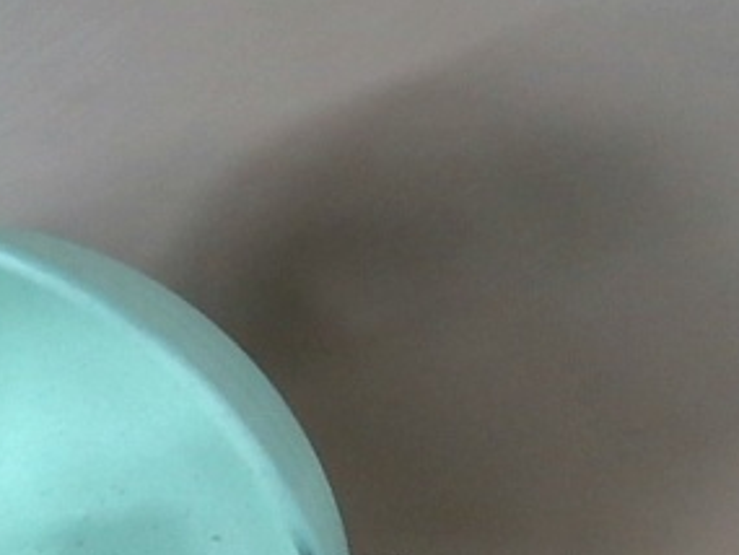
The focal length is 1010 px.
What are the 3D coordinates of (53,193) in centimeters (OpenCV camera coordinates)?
(-7.6, -2.1, 24.6)

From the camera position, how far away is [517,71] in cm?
21.9

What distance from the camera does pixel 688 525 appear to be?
0.791ft

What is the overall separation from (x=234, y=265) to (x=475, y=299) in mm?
58

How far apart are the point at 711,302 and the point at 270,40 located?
4.58 inches

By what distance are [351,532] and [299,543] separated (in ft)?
0.389

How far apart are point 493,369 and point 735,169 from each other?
0.072m

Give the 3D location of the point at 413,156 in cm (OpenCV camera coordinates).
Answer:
(1.0, -2.8, 22.8)

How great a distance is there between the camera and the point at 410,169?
22.9cm

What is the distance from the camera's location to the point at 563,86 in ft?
0.715

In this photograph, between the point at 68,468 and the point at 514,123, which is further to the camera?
the point at 514,123

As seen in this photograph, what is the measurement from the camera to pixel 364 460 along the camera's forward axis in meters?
0.250

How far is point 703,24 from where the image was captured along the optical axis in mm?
209

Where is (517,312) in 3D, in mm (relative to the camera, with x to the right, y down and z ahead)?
(35, 8, 234)

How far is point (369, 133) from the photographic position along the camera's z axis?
0.229m

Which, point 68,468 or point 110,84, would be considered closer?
point 68,468

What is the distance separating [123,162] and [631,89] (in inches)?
4.69

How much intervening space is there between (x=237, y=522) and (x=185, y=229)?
0.272ft

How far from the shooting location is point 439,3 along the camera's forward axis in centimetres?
21.8

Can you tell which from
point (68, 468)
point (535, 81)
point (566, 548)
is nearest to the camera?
point (68, 468)

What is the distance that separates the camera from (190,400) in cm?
17.9

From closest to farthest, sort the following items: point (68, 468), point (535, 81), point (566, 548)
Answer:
point (68, 468), point (535, 81), point (566, 548)

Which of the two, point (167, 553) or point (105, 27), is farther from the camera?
point (105, 27)
